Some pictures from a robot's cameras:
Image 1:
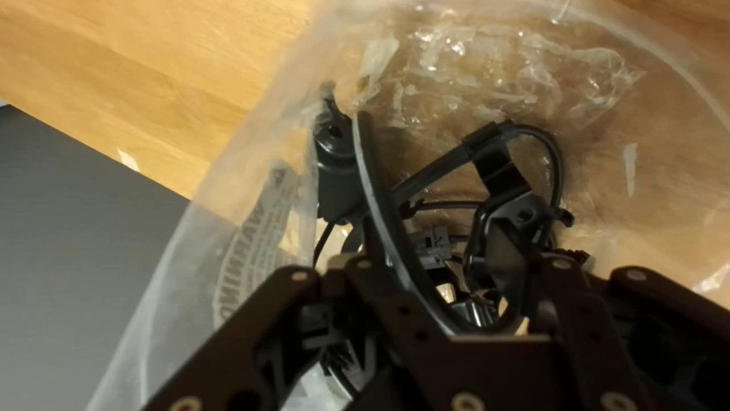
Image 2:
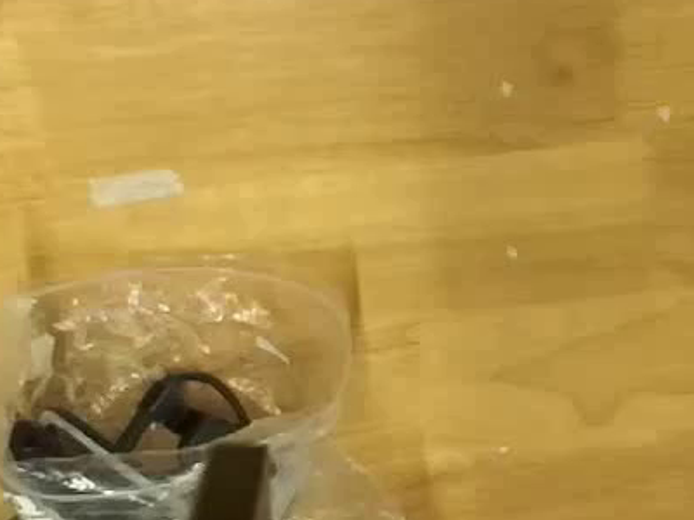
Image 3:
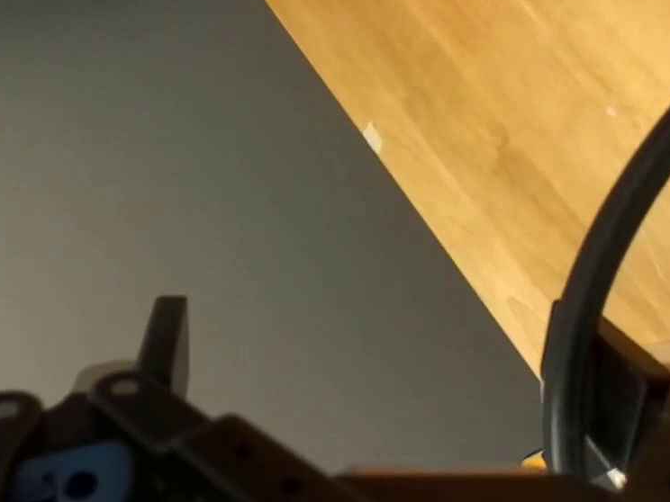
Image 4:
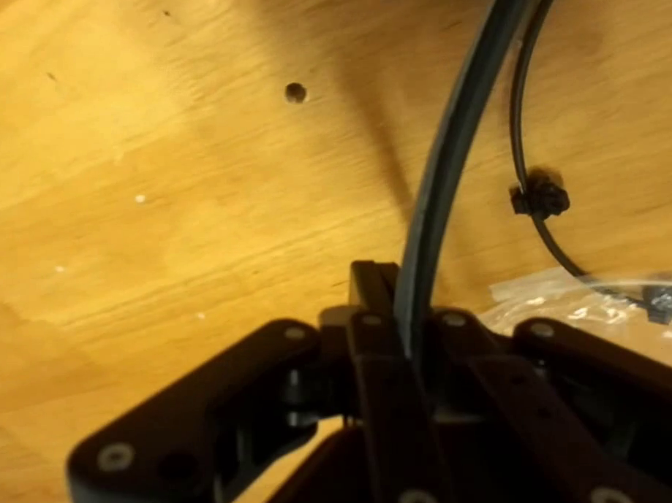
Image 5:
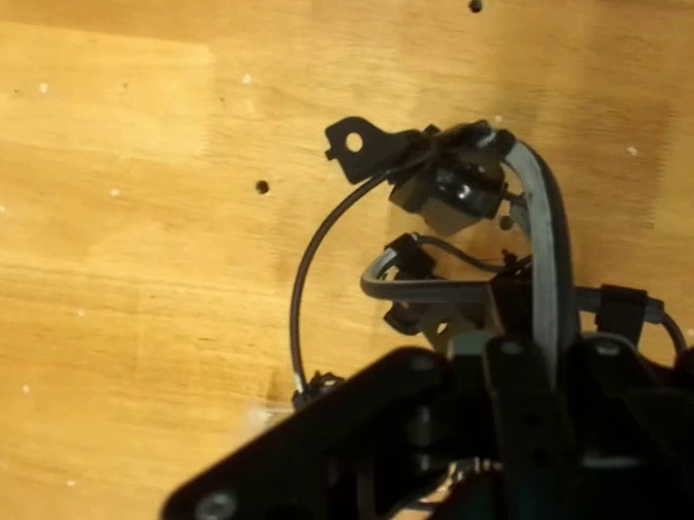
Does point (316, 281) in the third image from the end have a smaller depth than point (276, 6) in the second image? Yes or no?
no
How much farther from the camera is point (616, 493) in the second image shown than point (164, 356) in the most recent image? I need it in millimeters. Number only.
185
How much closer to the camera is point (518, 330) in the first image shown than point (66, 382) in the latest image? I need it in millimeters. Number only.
321
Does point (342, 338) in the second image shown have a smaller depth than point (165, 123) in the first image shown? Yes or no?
no
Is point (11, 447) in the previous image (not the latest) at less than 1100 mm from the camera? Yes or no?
yes
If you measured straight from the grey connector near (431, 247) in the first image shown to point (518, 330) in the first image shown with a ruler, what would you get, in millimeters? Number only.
81
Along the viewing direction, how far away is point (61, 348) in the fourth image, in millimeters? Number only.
355
